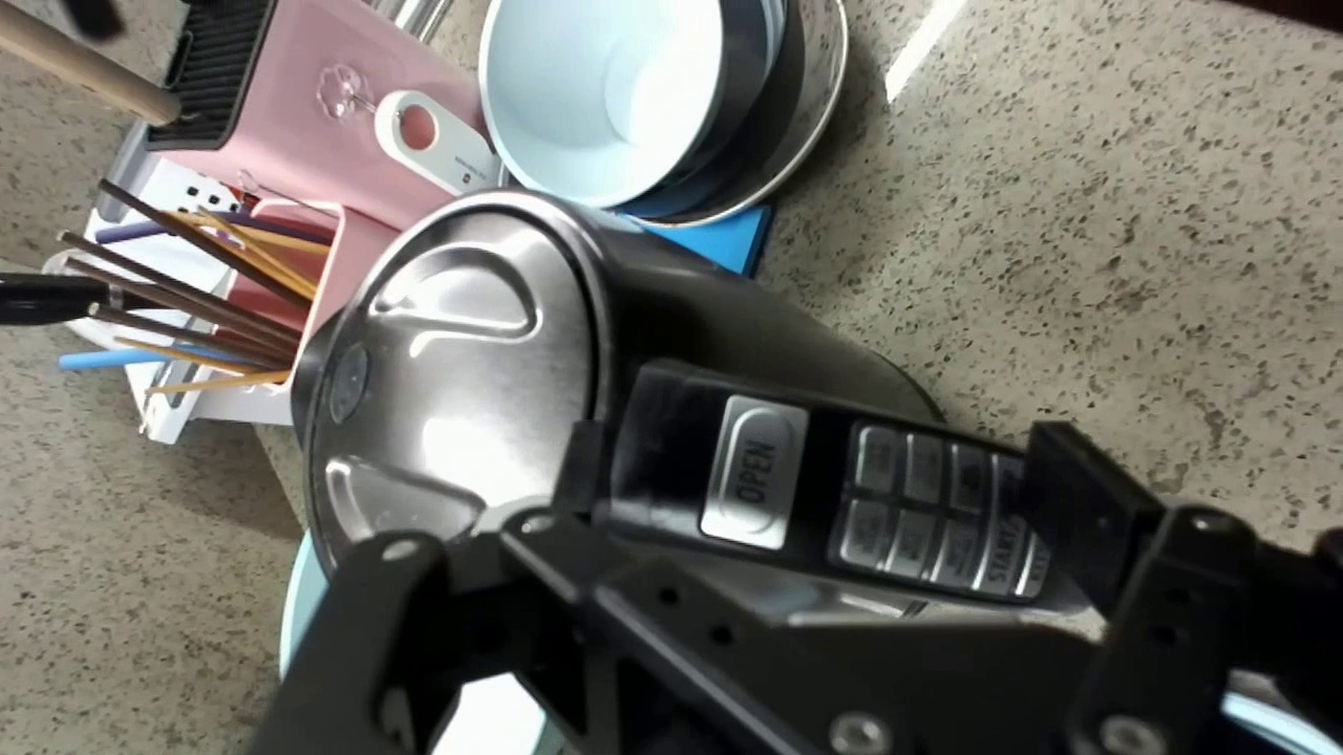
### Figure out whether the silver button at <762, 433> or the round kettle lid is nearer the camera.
That would be the silver button.

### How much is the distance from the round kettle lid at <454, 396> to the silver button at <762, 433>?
It's about 7.9 centimetres.

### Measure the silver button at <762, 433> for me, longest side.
Probably 2.9 centimetres.

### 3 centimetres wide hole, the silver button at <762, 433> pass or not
yes

